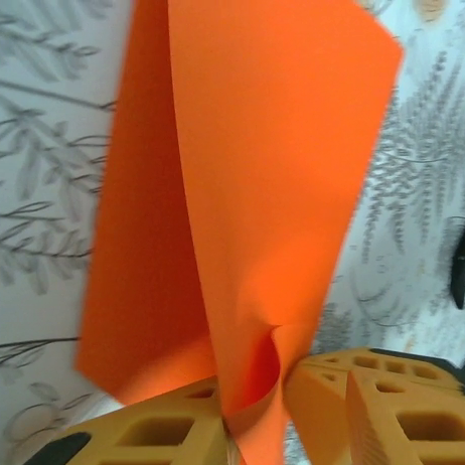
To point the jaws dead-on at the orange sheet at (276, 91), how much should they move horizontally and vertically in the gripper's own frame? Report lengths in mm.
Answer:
5mm left, 63mm up.
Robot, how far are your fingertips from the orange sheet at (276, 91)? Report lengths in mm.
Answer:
74mm.
